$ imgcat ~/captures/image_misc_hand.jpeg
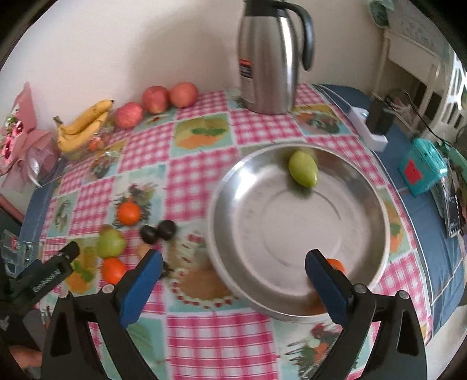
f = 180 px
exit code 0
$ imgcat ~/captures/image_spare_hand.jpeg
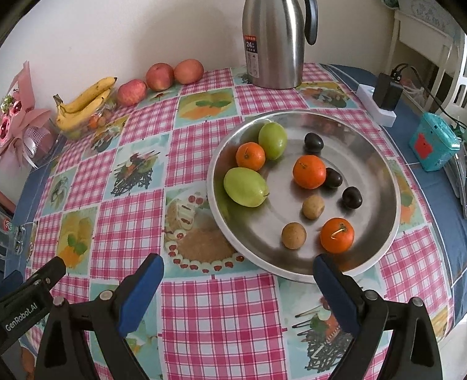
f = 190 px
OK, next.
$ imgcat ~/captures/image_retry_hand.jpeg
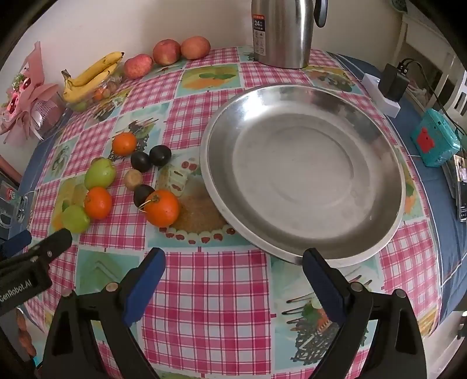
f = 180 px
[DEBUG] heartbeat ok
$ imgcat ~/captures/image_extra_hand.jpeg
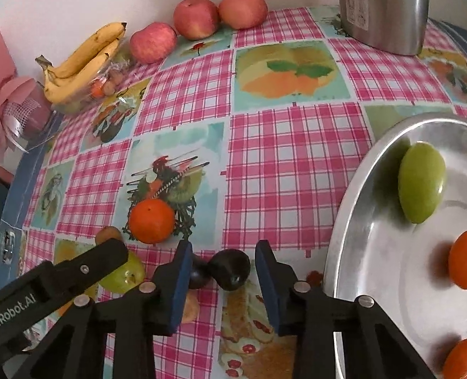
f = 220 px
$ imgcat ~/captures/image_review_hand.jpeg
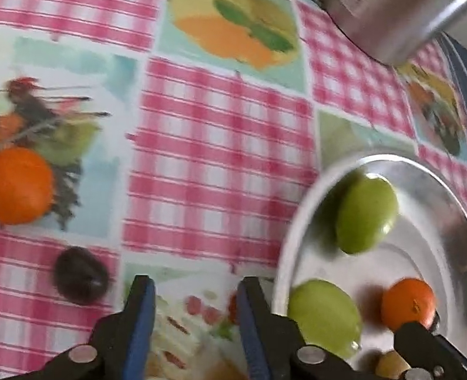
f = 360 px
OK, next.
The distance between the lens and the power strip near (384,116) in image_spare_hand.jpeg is 25.4 centimetres.
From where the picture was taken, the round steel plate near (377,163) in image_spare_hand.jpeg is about 19.8 centimetres away.
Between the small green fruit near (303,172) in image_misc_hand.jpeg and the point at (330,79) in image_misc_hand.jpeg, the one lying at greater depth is the point at (330,79) in image_misc_hand.jpeg.
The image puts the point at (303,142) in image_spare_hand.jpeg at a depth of 24.8 centimetres.
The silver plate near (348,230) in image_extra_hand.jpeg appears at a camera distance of 10.5 centimetres.
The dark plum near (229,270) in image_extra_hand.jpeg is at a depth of 12.7 centimetres.
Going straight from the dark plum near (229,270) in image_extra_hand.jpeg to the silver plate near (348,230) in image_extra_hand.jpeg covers 7.2 centimetres.
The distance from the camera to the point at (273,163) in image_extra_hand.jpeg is 16.8 centimetres.
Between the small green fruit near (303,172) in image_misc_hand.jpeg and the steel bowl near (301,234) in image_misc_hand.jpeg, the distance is 8.2 centimetres.
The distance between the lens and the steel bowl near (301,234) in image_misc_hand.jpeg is 21.0 centimetres.
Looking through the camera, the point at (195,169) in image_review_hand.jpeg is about 20.3 centimetres away.
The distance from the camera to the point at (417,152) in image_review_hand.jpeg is 30.2 centimetres.
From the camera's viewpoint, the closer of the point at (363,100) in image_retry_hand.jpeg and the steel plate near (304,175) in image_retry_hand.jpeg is the steel plate near (304,175) in image_retry_hand.jpeg.
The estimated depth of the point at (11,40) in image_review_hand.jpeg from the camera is 17.7 centimetres.
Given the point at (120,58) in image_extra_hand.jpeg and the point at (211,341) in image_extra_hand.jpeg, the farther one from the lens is the point at (120,58) in image_extra_hand.jpeg.
